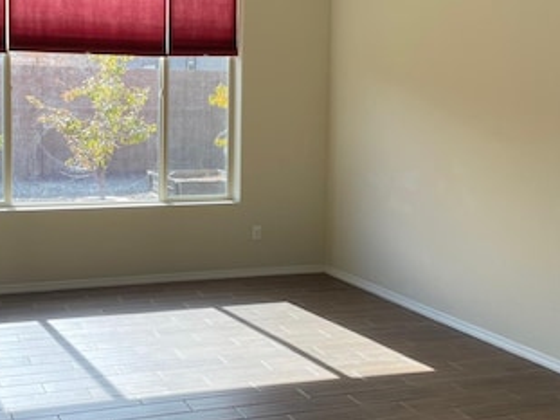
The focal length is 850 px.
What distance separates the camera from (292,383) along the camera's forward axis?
173 inches

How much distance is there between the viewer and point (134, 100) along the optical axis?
646cm

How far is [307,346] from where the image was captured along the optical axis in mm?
5009

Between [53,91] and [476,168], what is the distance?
3072 millimetres

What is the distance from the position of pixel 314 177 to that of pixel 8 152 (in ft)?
8.08

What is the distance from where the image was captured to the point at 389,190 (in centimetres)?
621

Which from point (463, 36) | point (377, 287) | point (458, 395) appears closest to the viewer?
point (458, 395)

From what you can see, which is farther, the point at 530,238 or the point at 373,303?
the point at 373,303

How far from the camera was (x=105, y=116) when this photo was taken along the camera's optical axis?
6371 millimetres

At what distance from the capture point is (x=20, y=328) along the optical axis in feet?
16.9

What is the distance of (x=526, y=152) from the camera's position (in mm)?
4893

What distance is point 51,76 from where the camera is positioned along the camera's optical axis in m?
6.16

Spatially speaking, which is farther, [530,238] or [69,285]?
[69,285]

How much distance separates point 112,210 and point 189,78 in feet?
3.97

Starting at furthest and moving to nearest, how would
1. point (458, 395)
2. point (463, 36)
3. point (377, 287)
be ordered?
1. point (377, 287)
2. point (463, 36)
3. point (458, 395)

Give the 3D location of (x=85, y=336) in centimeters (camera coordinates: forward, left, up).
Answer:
(504, 116, -75)

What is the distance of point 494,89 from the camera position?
16.8 feet

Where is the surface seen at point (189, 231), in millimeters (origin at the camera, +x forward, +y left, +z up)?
(6656, 708, -167)

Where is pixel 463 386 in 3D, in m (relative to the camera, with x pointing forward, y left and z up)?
(4.43, -0.93, -0.89)

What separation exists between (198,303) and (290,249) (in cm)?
133

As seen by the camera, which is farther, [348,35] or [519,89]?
[348,35]

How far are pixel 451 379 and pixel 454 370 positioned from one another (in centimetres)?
16

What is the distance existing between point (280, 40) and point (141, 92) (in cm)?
120
